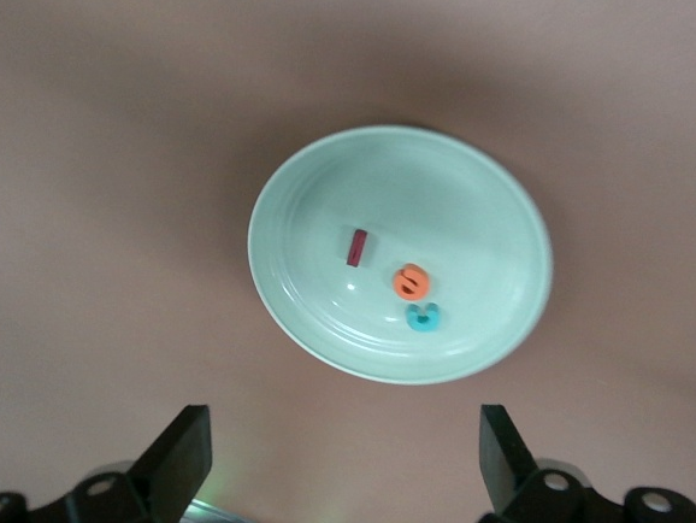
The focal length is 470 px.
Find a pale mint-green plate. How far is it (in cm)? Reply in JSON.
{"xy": [437, 206], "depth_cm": 30.1}
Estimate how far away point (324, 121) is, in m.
0.289
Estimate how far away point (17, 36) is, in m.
0.293
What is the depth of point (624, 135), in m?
0.267
